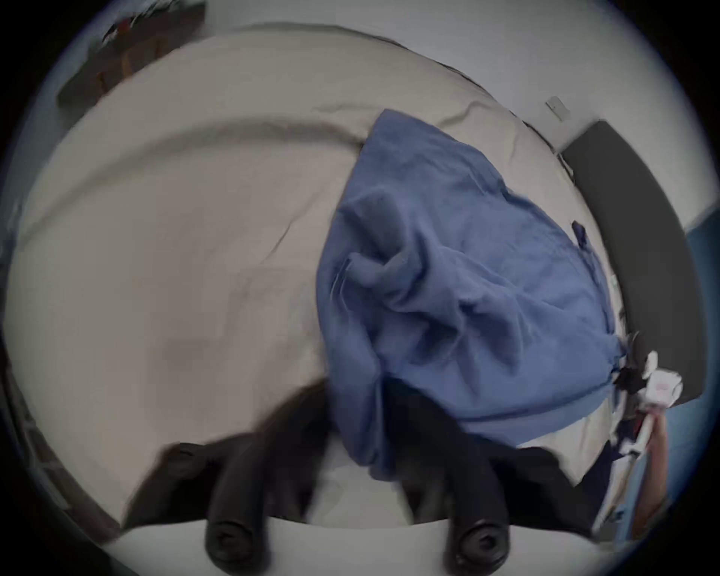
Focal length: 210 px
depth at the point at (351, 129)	0.16 metres
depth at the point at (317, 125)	0.15 metres
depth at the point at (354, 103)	0.18 metres
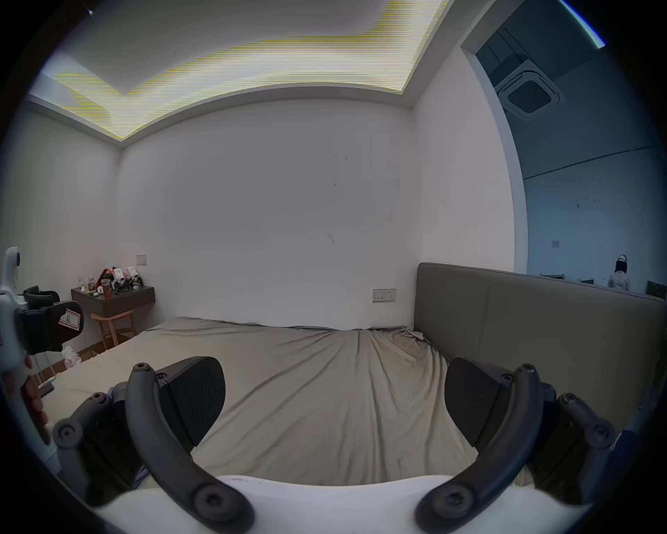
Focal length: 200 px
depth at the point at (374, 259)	1.39 metres
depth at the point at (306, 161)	1.31 metres
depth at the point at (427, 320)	1.18 metres
